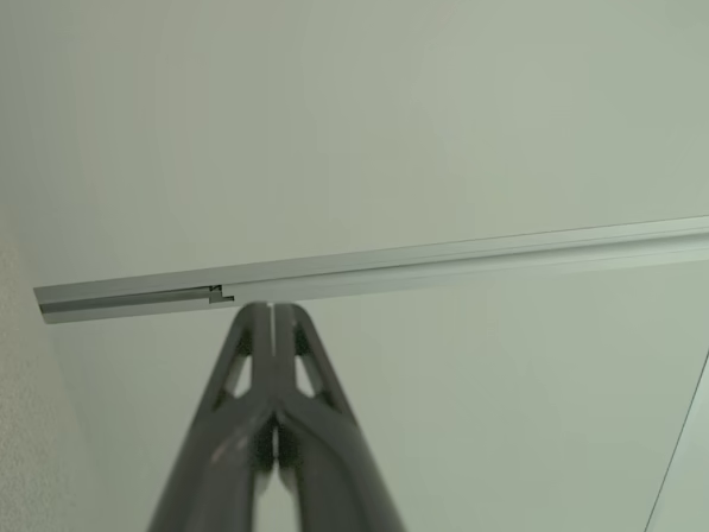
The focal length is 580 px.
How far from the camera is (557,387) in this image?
37.70 inches

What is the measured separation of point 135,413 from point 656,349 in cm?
80.2

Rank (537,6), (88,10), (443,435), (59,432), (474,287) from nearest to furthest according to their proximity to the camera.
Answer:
(59,432) → (88,10) → (537,6) → (474,287) → (443,435)

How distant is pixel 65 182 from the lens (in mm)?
649

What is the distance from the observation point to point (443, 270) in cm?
81.8

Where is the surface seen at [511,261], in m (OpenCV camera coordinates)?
(0.212, -0.004, 0.834)

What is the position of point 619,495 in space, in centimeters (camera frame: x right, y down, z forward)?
(47.9, 42.1, 110.7)

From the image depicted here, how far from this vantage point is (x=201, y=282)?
2.464 ft

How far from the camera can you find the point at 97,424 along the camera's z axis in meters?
0.816

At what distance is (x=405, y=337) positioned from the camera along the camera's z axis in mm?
860

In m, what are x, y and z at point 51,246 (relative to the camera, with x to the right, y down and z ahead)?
(-0.373, -0.024, 0.682)

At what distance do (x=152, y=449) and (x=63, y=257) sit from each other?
0.340m

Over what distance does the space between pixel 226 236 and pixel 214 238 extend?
0.59 inches

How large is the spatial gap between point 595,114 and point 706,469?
2.466 ft

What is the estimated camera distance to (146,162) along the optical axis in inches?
25.95

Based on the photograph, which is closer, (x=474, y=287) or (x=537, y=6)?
(x=537, y=6)

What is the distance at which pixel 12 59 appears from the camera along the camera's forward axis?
1.896ft

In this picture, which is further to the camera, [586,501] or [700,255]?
[586,501]

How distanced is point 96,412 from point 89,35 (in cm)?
52.0

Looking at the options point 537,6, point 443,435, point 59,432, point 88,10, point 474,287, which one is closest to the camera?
point 59,432

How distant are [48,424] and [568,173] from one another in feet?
2.179

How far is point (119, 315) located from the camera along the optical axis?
2.446ft
